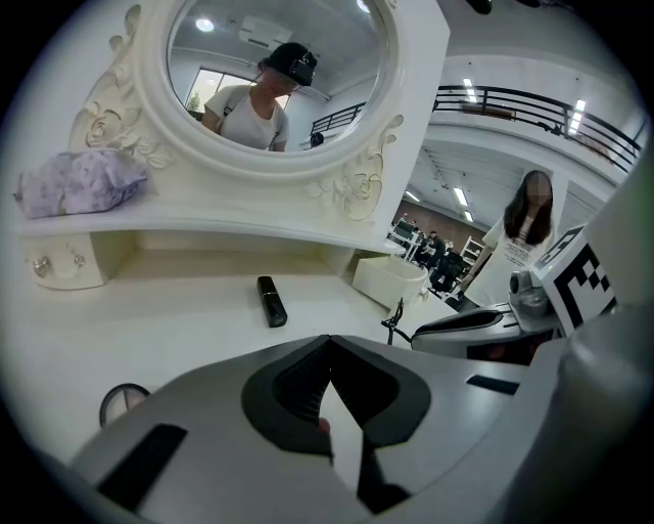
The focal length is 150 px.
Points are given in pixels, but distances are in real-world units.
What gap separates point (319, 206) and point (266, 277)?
0.195 m

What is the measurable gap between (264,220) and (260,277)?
3.03 inches

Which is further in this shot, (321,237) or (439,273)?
(439,273)

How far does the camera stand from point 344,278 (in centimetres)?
31.2

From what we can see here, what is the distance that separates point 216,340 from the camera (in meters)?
0.120

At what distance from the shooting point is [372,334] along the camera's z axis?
0.651 ft

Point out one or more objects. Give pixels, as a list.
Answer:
- mirror [276, 71]

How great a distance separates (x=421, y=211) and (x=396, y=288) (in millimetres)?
5033

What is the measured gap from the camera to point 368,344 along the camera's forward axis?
3.50 inches

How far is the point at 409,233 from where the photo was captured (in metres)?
4.468

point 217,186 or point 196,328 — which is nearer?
point 196,328

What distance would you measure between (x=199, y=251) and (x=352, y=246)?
10.37 inches

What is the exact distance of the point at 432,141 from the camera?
1.796 metres

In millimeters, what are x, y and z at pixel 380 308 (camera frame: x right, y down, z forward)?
(93, 84, 259)

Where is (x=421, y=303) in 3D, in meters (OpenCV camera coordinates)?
(0.222, 0.100, 0.329)

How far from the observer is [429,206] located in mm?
3975

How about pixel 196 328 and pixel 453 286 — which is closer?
pixel 196 328

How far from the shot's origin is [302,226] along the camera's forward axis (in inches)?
8.68
